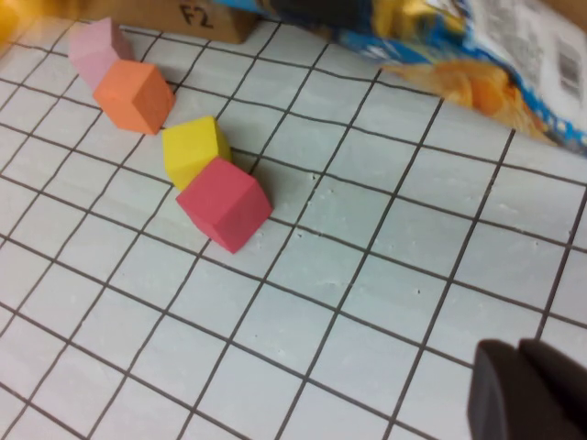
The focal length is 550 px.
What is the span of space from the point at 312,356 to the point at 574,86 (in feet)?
0.617

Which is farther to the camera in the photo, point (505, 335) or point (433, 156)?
point (433, 156)

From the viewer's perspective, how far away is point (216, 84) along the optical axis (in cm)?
40.1

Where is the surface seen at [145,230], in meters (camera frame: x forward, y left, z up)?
(0.353, 0.092, 0.001)

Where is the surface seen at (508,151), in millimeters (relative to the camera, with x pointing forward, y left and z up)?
(321, -124, 46)

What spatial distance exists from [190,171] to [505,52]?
7.14 inches

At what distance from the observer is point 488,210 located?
306mm

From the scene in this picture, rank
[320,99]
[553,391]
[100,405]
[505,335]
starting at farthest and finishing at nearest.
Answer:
[320,99]
[100,405]
[505,335]
[553,391]

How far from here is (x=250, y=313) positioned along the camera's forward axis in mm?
307

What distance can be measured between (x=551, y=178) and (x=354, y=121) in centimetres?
12.1

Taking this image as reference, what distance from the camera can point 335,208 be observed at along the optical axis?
0.328m

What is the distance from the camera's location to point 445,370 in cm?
27.0

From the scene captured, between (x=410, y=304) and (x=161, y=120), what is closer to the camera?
(x=410, y=304)

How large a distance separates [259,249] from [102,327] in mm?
102

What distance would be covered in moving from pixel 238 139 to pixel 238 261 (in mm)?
92

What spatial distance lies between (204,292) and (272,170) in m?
0.090

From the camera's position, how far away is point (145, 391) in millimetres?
300

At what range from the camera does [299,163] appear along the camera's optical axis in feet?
1.148

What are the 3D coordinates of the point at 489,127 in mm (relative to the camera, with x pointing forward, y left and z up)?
(331, -117, 62)

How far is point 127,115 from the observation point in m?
0.380

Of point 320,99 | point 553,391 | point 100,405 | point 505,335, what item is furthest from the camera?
point 320,99

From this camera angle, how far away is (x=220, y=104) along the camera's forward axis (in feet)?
1.284
